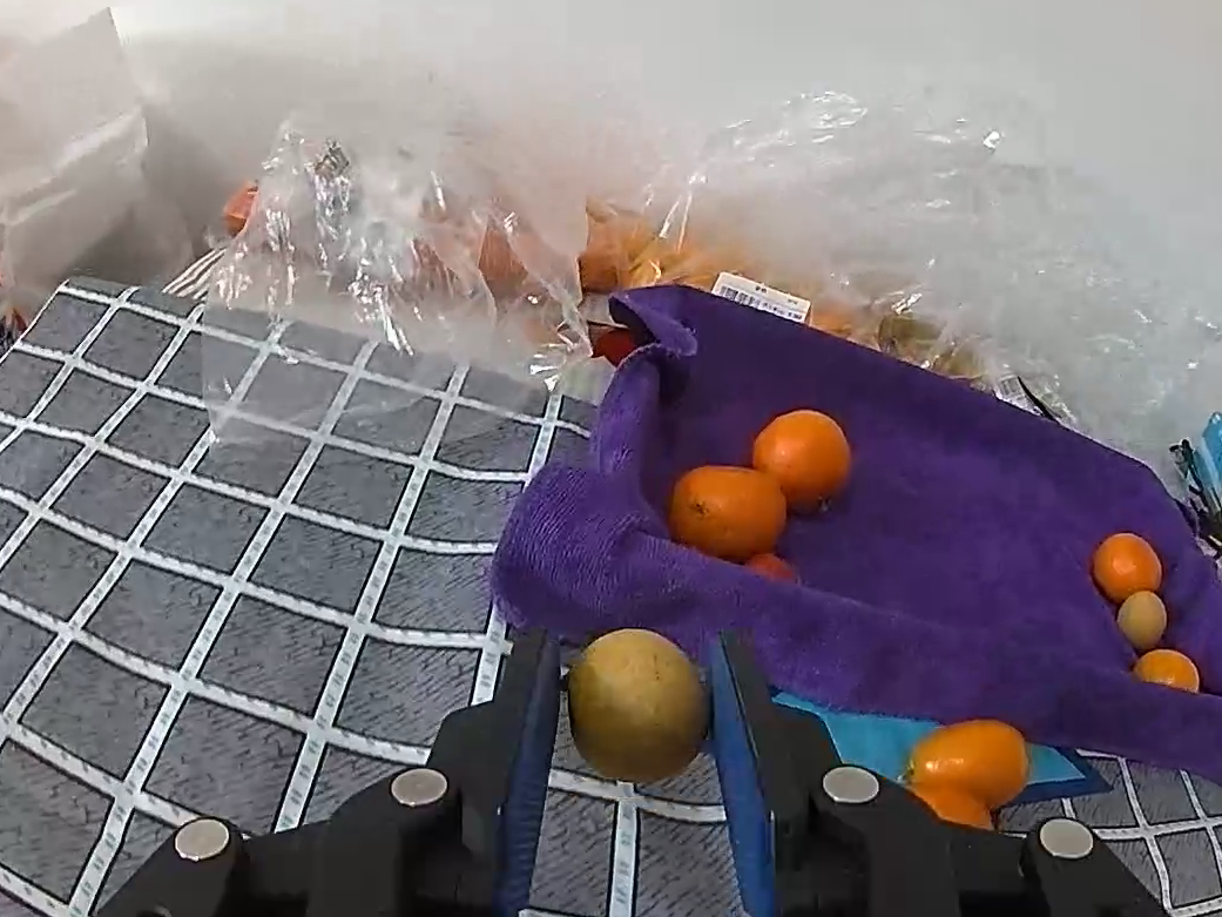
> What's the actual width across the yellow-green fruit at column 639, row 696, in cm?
2.1
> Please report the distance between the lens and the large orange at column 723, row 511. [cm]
24.0
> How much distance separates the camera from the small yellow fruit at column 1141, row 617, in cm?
27.3
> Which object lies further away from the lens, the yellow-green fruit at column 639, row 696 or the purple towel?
purple towel
